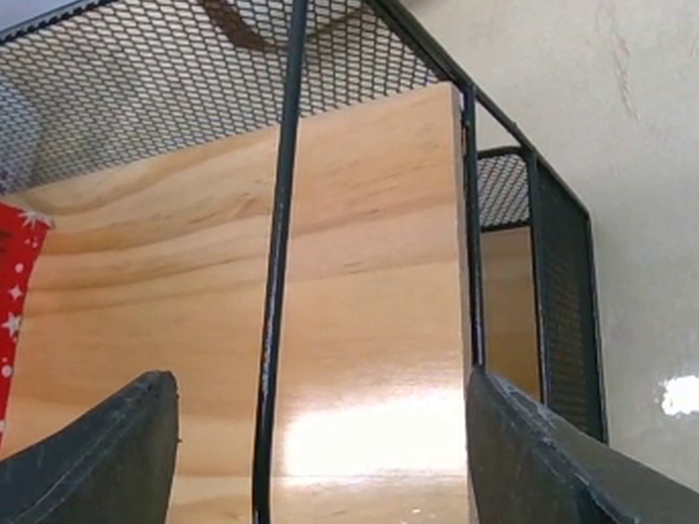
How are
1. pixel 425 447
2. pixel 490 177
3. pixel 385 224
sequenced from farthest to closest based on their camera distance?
pixel 490 177 > pixel 385 224 > pixel 425 447

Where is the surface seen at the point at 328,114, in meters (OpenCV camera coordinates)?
(-0.007, -0.047, 0.257)

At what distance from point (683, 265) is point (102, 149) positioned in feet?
0.822

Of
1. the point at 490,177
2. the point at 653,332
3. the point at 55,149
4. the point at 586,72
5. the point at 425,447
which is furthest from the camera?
the point at 586,72

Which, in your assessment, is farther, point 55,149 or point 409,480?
point 55,149

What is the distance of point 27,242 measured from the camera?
0.301 m

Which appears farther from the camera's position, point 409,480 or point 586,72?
point 586,72

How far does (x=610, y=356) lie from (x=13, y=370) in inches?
10.05

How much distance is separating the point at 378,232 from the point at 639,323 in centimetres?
17.5

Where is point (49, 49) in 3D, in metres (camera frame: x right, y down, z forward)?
(-0.084, -0.060, 0.224)

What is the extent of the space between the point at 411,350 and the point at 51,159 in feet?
0.531

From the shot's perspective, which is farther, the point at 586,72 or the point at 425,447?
the point at 586,72

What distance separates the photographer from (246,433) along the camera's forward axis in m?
0.247

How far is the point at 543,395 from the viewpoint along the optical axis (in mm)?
276

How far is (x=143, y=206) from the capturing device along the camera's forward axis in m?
0.289

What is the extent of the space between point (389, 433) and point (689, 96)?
0.789 ft

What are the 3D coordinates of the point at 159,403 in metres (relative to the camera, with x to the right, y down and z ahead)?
(-0.032, 0.024, 0.132)

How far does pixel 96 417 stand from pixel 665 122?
32.8 centimetres

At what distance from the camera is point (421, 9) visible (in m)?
0.451

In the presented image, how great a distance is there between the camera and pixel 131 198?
0.293 metres

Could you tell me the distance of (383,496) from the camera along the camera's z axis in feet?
0.725

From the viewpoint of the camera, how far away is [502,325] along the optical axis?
374 millimetres

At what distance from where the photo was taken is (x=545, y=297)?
0.954 feet
